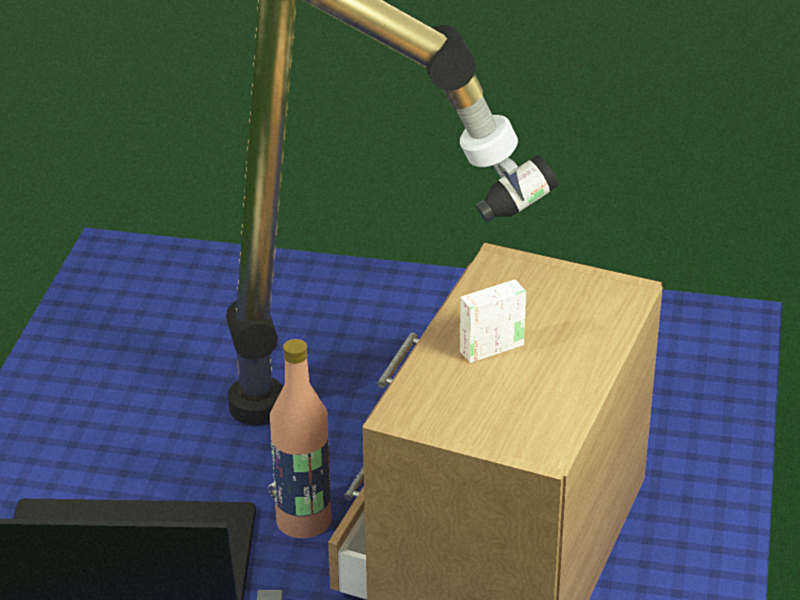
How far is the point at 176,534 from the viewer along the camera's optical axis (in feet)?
7.434

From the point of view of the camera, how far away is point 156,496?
2608mm

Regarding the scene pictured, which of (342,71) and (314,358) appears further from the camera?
(342,71)

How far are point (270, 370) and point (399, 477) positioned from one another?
20.71 inches

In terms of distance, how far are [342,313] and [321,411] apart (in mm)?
523

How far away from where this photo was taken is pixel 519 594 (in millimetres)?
2264

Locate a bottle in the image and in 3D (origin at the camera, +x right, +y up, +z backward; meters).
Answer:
(530, 186), at (0.184, 0.160, -2.622)

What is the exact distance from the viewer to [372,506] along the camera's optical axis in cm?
227.8

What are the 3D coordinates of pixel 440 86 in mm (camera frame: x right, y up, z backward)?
(54, 285, -2488)

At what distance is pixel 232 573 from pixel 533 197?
700mm

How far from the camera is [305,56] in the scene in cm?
501.1

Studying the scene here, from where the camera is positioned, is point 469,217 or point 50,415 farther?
point 469,217

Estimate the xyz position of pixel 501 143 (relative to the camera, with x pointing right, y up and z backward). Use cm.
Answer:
(13.9, 21.5, -255.6)

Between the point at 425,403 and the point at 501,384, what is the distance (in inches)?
3.93

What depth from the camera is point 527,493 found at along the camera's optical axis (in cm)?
216.4

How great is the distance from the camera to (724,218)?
4.365 m

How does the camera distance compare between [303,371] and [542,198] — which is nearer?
[303,371]

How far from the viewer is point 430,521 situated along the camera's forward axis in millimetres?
2253
